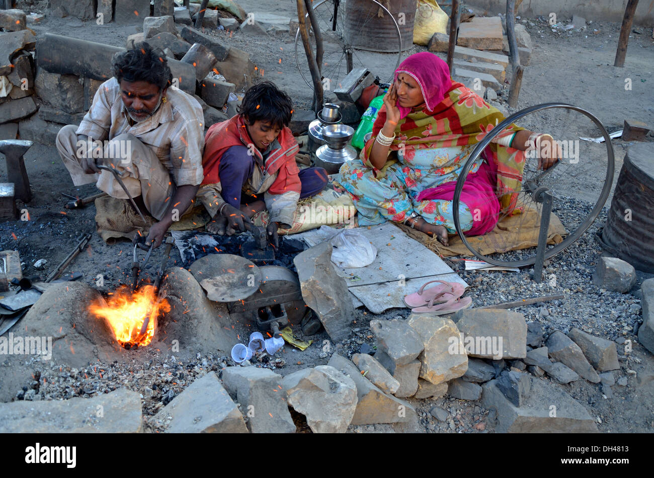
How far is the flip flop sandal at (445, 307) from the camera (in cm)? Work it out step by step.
Edge pixels: (412, 313), (471, 300)
True span: about 38.2 cm
Span in the image = sqrt((471 - 412)^2 + (313 - 300)^2) = 60 px
Focal length: about 520 px
Distance from the camera = focal length * true span / span in the image = 520 * 38.2 / 60 = 331.1 cm
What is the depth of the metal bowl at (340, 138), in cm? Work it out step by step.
Edge pixels: (321, 131), (354, 131)
True span: about 29.4 cm
Span in the image = 354 - 321 = 33 px
Distance from the camera = focal length * true span / span in the image = 520 * 29.4 / 33 = 463.3 cm
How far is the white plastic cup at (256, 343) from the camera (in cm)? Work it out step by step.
Edge pixels: (256, 331), (256, 352)
True span: about 11.9 cm
Span in the image = 352 - 331 = 21 px
Distance from the camera = focal length * true span / span in the image = 520 * 11.9 / 21 = 294.7 cm
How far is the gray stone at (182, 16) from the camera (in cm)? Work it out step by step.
Edge pixels: (173, 16), (190, 16)
True span: about 23.6 cm
Span in the image = 190 - 173 = 17 px
Distance from the camera = focal length * true span / span in the image = 520 * 23.6 / 17 = 721.9 cm
